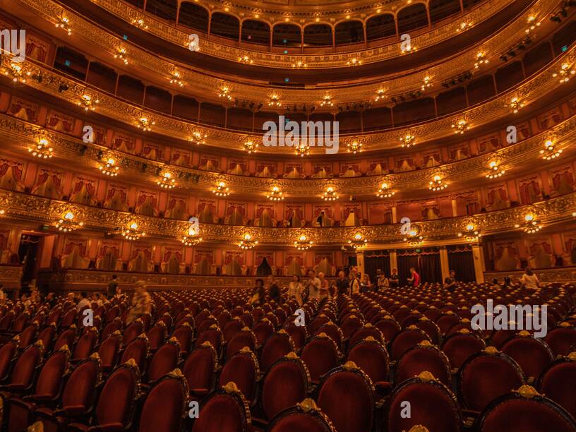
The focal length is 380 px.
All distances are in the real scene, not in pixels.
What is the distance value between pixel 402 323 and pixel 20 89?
16.3 meters

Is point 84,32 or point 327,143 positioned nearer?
point 84,32

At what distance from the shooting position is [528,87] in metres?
14.7

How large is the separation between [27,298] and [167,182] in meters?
7.48

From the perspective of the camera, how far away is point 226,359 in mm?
4984

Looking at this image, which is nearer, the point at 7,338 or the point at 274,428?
the point at 274,428

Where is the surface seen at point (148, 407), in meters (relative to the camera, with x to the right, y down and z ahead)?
(-0.96, 1.30, 2.90)

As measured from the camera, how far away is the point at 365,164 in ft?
69.7

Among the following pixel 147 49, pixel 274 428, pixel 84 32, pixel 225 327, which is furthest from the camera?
pixel 147 49

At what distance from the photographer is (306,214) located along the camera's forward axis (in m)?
21.0

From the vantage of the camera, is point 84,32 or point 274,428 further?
point 84,32

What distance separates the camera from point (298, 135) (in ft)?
71.6

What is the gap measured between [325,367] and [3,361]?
11.9 feet

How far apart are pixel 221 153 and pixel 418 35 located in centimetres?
1263

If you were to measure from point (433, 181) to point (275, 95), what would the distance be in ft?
31.4

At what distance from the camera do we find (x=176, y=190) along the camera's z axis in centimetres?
1928

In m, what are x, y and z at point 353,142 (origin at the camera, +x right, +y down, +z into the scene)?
(3.57, -4.11, 20.45)

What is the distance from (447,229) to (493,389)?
16098 mm

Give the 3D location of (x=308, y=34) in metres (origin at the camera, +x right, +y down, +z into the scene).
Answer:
(1.32, -11.43, 22.81)

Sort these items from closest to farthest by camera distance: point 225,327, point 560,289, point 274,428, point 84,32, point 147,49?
point 274,428, point 225,327, point 560,289, point 84,32, point 147,49

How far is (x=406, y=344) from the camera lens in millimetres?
4193

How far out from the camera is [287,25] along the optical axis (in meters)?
22.6

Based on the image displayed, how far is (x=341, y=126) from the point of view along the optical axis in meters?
22.4
